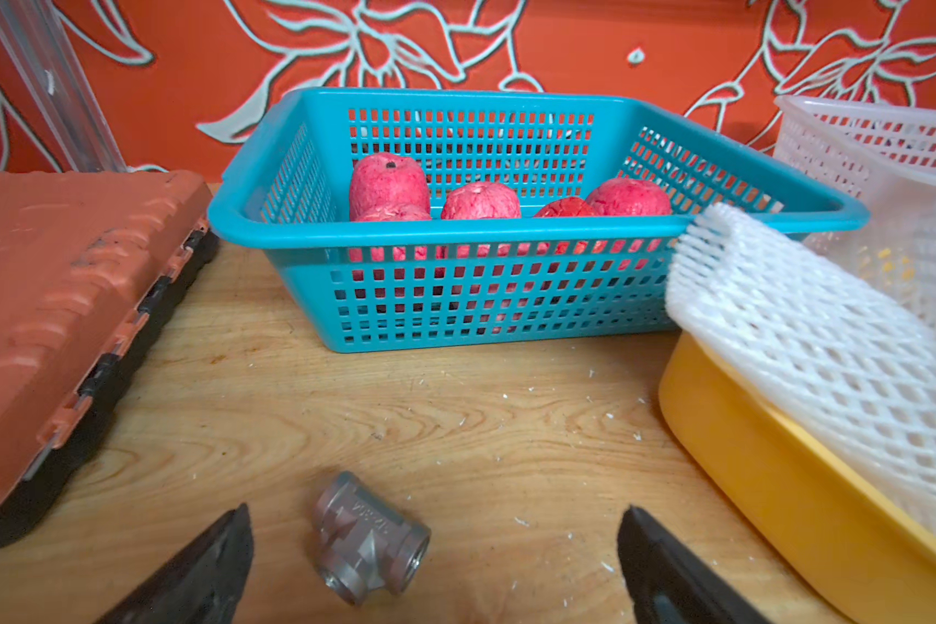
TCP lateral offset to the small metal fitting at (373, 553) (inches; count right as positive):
-1.0
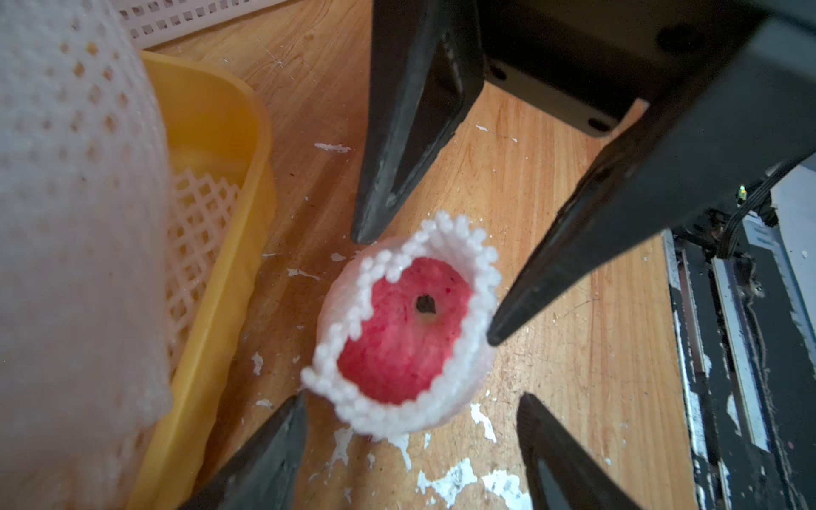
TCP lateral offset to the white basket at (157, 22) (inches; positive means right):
-8.0
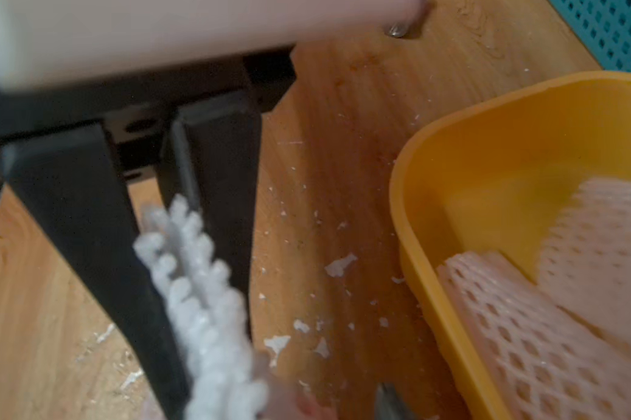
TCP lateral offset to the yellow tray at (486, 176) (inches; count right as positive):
4.5
